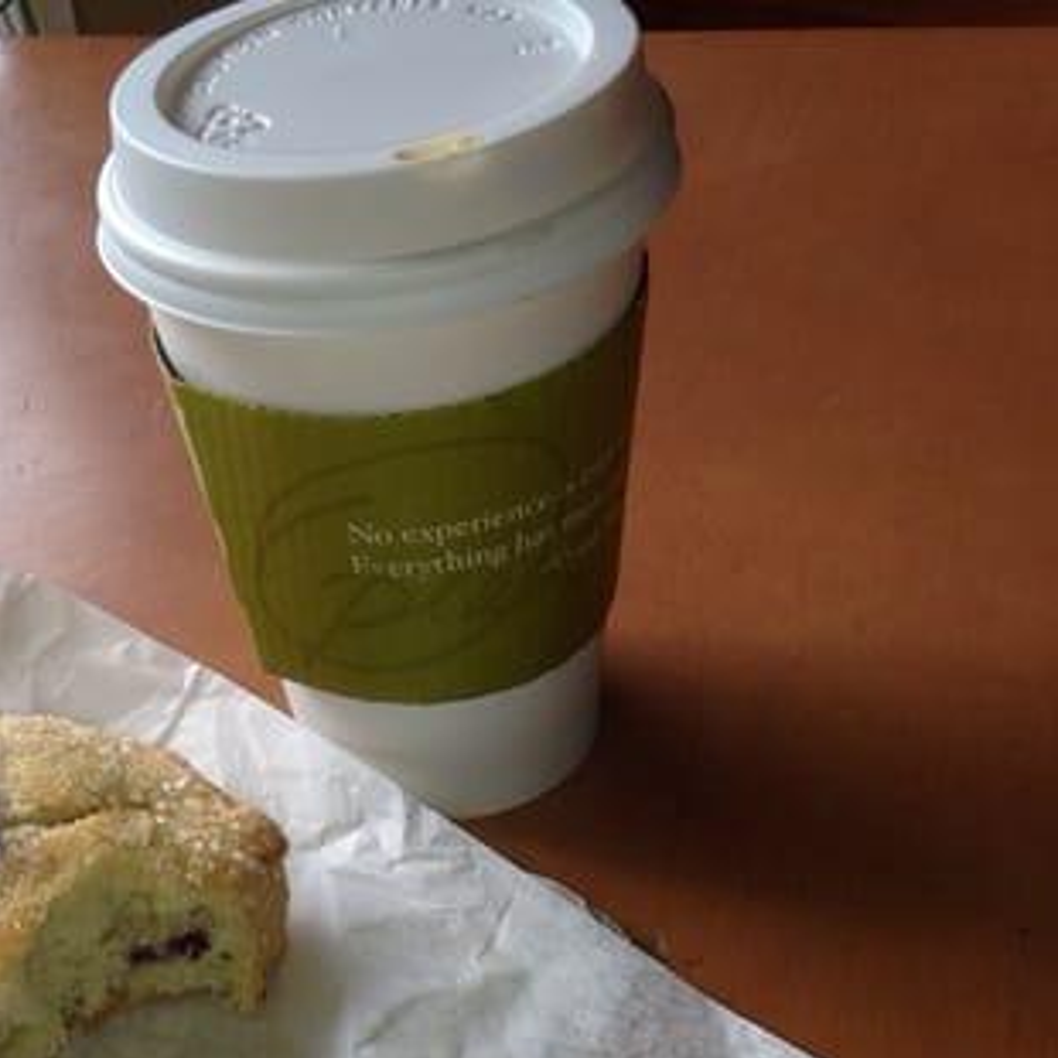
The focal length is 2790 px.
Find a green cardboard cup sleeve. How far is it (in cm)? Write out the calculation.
Position in the image: (424, 527)
Edges: (226, 561), (622, 493)
Apparent size = sqrt((622 - 226)^2 + (561 - 493)^2) = 402 px
Real size: about 6.7 cm
Distance = focal length * real size / apparent size = 2790 * 6.7 / 402 = 46.5 cm
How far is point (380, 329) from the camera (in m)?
0.433
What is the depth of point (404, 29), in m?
0.463
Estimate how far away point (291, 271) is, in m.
0.432
